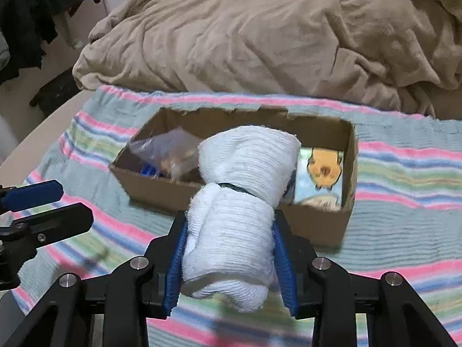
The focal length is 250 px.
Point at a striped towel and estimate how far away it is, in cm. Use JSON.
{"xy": [436, 215], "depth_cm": 20.2}
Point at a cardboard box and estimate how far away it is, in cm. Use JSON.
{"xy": [323, 228], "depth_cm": 19.0}
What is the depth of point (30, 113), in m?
1.364
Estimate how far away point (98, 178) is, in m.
0.342
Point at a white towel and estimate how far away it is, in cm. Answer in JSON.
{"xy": [229, 243], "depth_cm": 8.8}
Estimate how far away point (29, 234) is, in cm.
9.3
